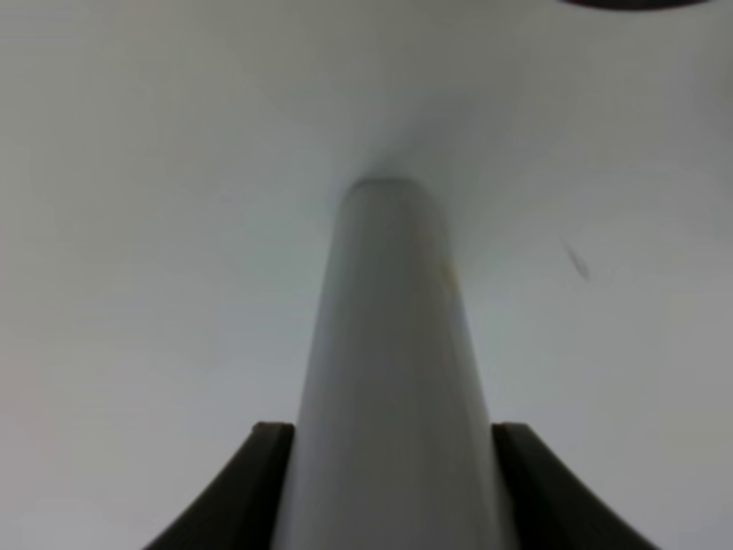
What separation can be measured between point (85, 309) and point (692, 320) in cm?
19.2

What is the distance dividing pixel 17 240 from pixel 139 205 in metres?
0.044

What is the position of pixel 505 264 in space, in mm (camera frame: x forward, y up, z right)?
(211, 2, 43)

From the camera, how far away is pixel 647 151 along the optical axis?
19.3cm

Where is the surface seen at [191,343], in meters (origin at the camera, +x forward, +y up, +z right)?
(0.234, -0.024, -0.058)

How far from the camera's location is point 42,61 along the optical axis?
0.659ft

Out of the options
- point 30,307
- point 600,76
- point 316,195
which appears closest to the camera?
point 600,76

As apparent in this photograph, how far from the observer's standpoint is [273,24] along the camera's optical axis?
0.623 feet

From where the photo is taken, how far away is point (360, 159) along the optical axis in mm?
202

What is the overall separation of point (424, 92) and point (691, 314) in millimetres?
104

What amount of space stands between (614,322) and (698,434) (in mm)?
50

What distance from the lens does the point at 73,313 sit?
234mm

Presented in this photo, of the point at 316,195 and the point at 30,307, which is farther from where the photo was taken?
the point at 30,307

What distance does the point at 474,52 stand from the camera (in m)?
0.187

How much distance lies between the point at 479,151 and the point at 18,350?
0.169 meters

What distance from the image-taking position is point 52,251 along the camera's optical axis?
22.6 cm

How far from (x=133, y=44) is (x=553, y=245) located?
13.3cm

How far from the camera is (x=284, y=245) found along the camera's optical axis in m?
0.216

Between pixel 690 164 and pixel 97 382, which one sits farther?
pixel 97 382

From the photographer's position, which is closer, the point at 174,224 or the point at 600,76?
the point at 600,76

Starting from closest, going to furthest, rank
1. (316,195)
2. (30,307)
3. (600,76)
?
(600,76) < (316,195) < (30,307)

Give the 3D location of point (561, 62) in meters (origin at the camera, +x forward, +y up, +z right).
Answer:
(0.186, 0.056, 0.052)

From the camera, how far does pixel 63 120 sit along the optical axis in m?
0.207
